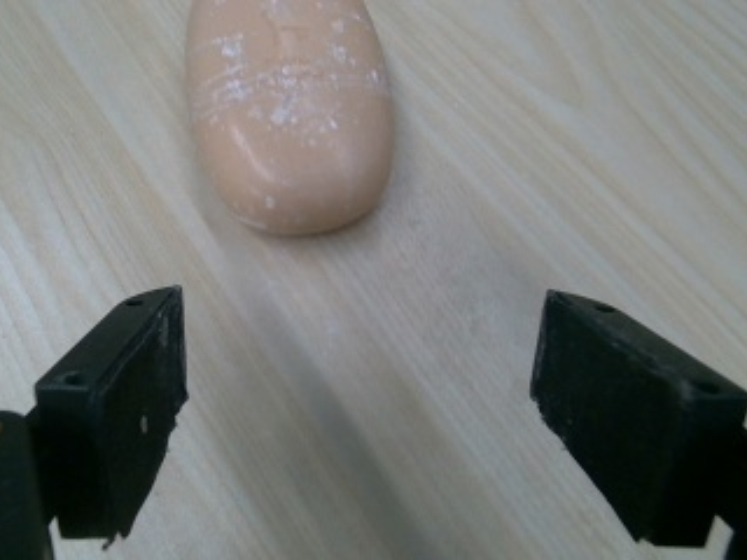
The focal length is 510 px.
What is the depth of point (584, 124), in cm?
16.3
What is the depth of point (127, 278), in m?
0.15
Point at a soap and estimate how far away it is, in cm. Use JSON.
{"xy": [288, 110], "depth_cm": 13.4}
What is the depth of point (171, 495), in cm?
13.3
